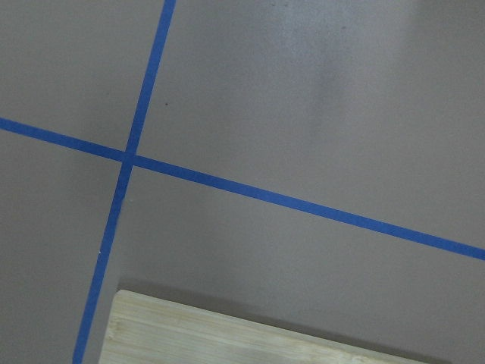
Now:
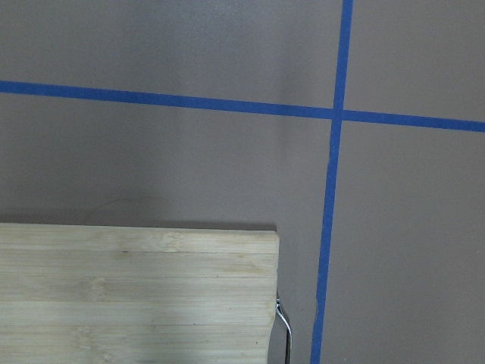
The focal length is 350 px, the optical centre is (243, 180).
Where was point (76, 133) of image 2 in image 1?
[288, 242]
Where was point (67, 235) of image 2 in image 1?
[267, 338]
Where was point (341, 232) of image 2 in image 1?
out of view
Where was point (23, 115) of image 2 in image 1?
[246, 217]
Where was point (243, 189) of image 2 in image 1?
[430, 323]
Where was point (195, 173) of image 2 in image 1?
[388, 299]
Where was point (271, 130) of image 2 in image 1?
[470, 273]
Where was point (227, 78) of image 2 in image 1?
[440, 216]
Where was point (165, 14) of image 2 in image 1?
[395, 147]
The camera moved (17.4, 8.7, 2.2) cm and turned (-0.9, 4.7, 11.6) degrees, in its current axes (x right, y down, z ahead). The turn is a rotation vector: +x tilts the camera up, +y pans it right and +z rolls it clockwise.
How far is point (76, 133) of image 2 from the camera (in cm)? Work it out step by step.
Match in image 1: (288, 242)
Lens distortion: small
Without the rotation = (288, 242) rotated by (0.9, -4.7, -11.6) degrees = (270, 229)
Parallax in x = 270 - 76 = 194 px
Pixels from centre = 270 - 243 = 27 px
Depth = (focal length × move right - pixels from centre × move ahead) / parallax = (350 × 17.4 - 27 × 2.2) / 194 = (6090 - 59.4) / 194 = 6030.6 / 194 = 31.1 cm
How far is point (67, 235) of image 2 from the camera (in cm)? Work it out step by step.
Match in image 1: (267, 338)
Lens distortion: small
Without the rotation = (267, 338) rotated by (0.9, -4.7, -11.6) degrees = (269, 326)
Parallax in x = 269 - 67 = 202 px
Pixels from centre = 269 - 243 = 26 px
Depth = (focal length × move right - pixels from centre × move ahead) / parallax = (350 × 17.4 - 26 × 2.2) / 202 = (6090 - 57.2) / 202 = 6032.8 / 202 = 29.9 cm
